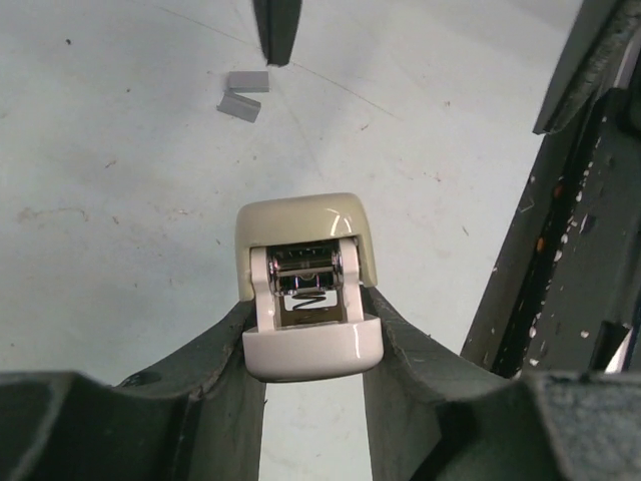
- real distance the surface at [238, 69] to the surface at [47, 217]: 0.154 m
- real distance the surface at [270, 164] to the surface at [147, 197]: 0.079 m
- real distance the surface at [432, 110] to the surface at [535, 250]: 0.116 m
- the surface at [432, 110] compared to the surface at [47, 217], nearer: The surface at [47, 217]
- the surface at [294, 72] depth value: 0.297 m
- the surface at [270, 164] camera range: 0.277 m
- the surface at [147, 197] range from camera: 0.263 m
